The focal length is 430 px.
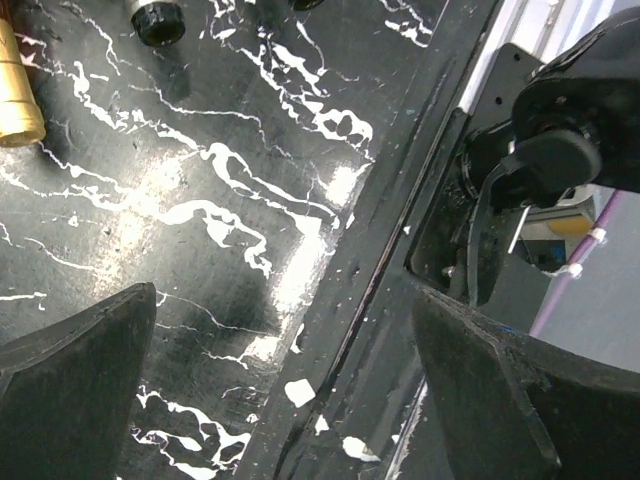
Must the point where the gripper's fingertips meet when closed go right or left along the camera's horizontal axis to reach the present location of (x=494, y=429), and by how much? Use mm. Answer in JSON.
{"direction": "right", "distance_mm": 51}

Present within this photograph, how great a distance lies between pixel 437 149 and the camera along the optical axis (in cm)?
34.3

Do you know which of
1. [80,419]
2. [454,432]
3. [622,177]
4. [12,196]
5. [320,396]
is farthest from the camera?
[320,396]

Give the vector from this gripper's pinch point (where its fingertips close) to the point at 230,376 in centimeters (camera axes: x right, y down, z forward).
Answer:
(-4.6, 7.1, 13.3)

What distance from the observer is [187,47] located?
0.288 meters

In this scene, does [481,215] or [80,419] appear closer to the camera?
[80,419]

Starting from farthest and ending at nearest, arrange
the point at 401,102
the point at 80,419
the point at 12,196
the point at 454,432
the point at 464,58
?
1. the point at 464,58
2. the point at 401,102
3. the point at 12,196
4. the point at 454,432
5. the point at 80,419

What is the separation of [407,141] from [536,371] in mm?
284

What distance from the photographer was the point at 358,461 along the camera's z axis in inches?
11.96

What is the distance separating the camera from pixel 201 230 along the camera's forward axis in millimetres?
283

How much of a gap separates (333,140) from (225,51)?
0.097m

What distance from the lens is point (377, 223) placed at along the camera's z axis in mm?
333

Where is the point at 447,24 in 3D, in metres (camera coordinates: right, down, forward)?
(0.100, -0.170, 0.348)

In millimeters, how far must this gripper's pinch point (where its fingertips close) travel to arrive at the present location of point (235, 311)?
146

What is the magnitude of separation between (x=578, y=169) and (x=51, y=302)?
30.5 centimetres

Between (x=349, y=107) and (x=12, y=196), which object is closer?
(x=12, y=196)

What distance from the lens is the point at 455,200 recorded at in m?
0.330

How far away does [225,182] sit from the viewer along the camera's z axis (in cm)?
28.9

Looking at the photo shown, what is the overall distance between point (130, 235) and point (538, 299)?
30.6 cm

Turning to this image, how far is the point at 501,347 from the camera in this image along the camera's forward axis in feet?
0.307

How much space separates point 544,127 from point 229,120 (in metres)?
0.189

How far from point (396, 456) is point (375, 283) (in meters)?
0.124

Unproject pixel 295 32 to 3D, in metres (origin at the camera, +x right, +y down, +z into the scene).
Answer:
(-0.018, -0.149, 0.309)

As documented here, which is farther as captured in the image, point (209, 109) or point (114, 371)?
point (209, 109)

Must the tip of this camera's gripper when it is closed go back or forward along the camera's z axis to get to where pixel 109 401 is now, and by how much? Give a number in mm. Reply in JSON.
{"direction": "back", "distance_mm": 40}

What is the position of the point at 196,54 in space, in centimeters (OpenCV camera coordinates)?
(-8.4, -12.6, 28.9)

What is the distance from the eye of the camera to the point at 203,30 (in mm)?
291
